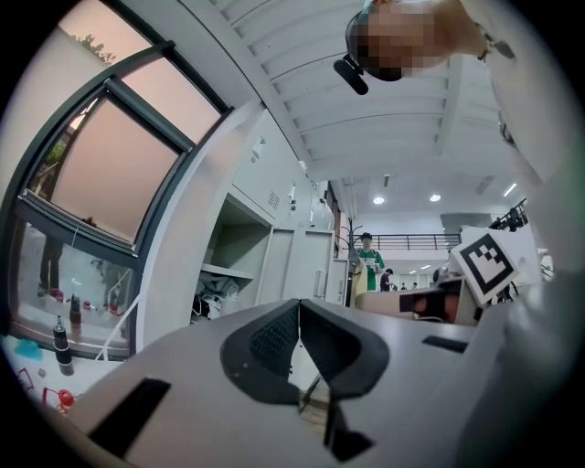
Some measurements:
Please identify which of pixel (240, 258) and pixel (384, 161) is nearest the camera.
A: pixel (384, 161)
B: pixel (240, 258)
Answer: B
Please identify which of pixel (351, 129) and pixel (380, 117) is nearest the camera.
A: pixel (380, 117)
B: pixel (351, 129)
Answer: A
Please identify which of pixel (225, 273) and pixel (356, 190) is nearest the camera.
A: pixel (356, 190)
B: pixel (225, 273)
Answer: B
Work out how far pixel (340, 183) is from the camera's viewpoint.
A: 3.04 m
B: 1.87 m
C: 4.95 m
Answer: C
